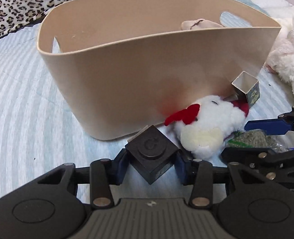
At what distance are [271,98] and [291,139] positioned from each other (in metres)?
0.077

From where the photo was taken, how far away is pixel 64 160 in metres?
0.154

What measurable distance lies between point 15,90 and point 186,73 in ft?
0.867

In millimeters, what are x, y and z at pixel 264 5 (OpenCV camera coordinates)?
(510, -491, 471)

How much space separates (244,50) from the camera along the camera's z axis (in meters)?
0.135

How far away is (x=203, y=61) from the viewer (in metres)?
0.124

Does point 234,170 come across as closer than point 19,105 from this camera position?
Yes

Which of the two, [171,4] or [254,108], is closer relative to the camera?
[254,108]

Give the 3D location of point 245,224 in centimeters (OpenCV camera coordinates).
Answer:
(3.4, 3.7, 4.3)

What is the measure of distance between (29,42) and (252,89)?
49.0 cm

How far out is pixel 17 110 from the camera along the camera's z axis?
18.9cm

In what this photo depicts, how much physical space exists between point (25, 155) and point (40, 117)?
0.054 meters

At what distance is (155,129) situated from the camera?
13.6 cm

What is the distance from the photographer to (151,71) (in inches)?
4.40

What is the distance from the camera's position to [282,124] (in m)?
0.131

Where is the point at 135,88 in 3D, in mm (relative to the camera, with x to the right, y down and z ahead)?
(-8, -22, 120)

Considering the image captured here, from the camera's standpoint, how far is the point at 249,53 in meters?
0.144

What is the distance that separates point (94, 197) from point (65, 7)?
25.0cm

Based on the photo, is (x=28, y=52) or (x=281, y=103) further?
(x=28, y=52)

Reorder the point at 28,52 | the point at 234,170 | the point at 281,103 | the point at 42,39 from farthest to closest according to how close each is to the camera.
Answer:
the point at 28,52 > the point at 281,103 > the point at 42,39 > the point at 234,170

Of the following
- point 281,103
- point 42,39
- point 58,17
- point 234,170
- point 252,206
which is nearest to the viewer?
point 252,206

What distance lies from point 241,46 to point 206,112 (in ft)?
0.238

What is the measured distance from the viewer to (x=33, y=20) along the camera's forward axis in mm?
383
